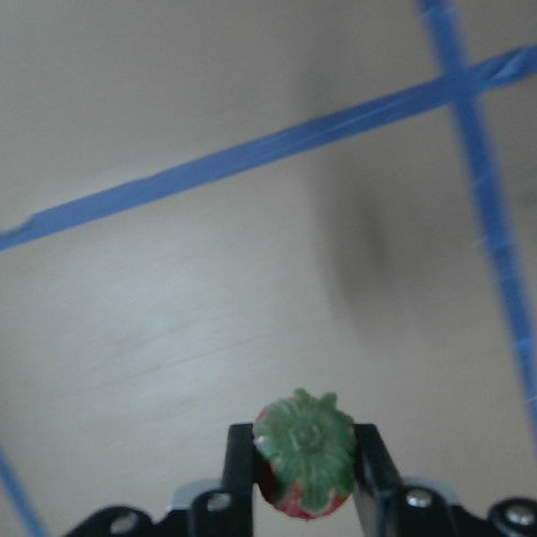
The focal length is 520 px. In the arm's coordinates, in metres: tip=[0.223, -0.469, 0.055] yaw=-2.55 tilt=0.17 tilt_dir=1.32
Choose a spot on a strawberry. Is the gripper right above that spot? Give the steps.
Strawberry: pixel (304, 439)
Going straight down, the gripper lands at: (303, 457)
Gap right in the image ≈ 0.002 m
Gap up in the image ≈ 0.019 m
Image right, in the arm's axes = (cos(yaw), sin(yaw)) = (cos(-2.55), sin(-2.55)) = (-0.830, -0.558)
Image up, in the arm's axes = (-sin(yaw), cos(yaw)) = (0.558, -0.830)
Move = gap right × image right + gap up × image up = 0.002 × (-0.830, -0.558) + 0.019 × (0.558, -0.830) = (0.009, -0.017) m
Target = tip + move = (0.223, -0.469) + (0.009, -0.017) = (0.232, -0.486) m
Distance to move = √(0.009² + (-0.017)²) = 0.019 m
Lined up (within 0.02 m)? 0.019 < 0.02, so yes
